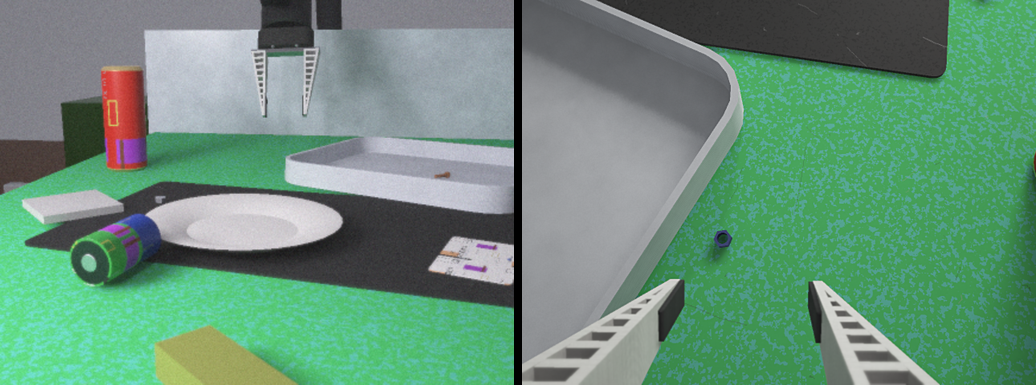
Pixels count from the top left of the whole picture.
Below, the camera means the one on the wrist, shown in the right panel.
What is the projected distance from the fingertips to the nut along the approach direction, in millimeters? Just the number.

74

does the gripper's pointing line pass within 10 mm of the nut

No.

